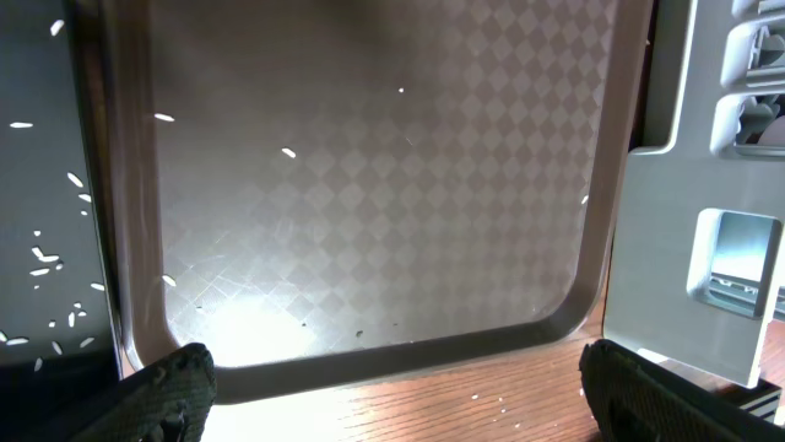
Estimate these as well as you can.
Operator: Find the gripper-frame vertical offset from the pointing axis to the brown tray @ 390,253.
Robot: Move 4.7 cm down.
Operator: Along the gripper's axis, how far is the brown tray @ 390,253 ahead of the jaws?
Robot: Looks like 13.0 cm.
